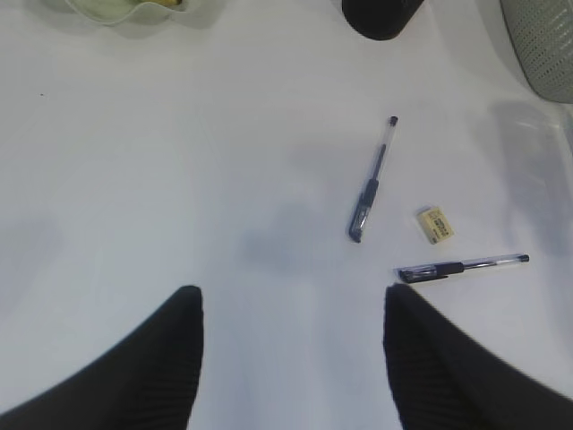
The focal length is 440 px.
Query: Before grasping the pens at x=369, y=184, does the gripper need to go left? Answer in JSON.
Result: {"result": false}
Query: Along the approach direction, how far must the gripper still advance to reach the pens at x=369, y=184 in centimetres? Round it. Answer in JSON.
Result: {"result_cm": 31}
